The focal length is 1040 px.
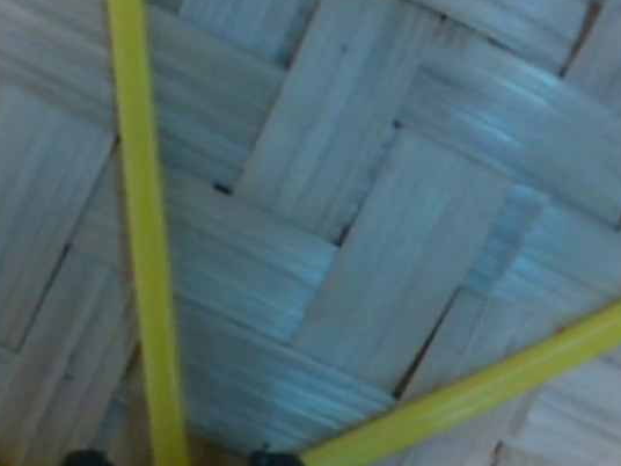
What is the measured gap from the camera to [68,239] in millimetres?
117

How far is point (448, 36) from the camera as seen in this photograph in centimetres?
12.2

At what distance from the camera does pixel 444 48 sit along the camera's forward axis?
0.399ft

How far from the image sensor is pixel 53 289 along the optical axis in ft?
0.383

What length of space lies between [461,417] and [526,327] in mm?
12

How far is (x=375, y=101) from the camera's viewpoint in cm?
12.2

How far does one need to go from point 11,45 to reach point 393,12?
44 mm

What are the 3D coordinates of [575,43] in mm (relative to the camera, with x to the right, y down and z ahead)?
(29, -21, 122)

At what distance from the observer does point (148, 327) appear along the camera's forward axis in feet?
0.379

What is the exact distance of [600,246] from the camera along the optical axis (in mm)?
121

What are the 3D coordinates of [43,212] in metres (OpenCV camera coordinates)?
(-0.030, -0.002, 0.117)

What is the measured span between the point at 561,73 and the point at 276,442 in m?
0.051

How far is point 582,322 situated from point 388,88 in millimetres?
34

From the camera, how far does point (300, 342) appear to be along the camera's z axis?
0.119 metres

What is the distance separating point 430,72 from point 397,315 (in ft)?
0.091

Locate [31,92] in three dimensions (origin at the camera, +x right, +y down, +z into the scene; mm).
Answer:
(-32, -16, 118)

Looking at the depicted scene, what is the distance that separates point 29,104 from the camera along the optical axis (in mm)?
118

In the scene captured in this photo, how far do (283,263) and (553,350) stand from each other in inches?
1.23
